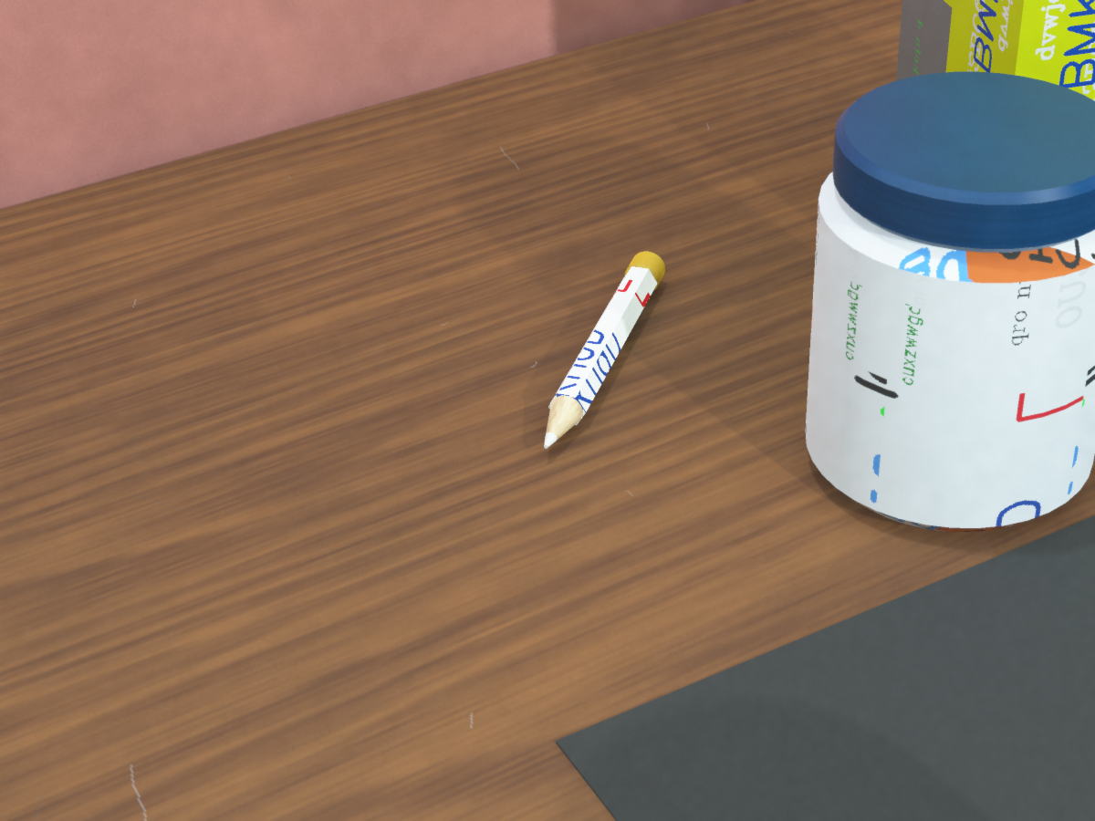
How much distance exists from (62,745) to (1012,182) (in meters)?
0.243

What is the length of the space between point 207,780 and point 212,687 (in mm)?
29

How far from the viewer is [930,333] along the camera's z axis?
1.341ft

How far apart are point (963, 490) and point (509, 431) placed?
125 mm

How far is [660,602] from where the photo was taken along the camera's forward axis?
0.428 m

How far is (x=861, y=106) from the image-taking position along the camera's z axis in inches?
16.86

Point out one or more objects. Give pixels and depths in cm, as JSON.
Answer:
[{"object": "pencil", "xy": [603, 345], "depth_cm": 50.3}]

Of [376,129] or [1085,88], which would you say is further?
[376,129]

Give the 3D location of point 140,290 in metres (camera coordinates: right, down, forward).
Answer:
(-0.127, -0.037, 0.557)

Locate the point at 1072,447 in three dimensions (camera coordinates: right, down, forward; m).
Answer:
(0.127, 0.009, 0.434)

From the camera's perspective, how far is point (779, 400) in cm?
49.5

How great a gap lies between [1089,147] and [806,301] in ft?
0.465

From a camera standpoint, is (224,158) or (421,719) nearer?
(421,719)

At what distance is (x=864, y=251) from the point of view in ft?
1.346

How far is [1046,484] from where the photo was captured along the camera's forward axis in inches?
17.12

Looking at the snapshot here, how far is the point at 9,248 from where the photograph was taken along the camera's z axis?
58.3 cm

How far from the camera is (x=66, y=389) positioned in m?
0.513

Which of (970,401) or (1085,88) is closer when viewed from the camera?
(970,401)
